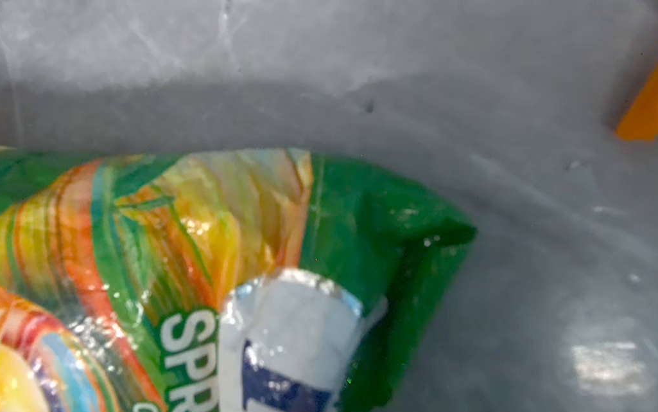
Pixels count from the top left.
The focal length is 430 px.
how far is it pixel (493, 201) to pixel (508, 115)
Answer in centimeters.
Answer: Just about 1.5 cm.
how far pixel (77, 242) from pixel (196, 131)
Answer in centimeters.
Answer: I'd say 3.7 cm.
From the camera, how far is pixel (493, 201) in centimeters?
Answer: Around 9.0 cm.
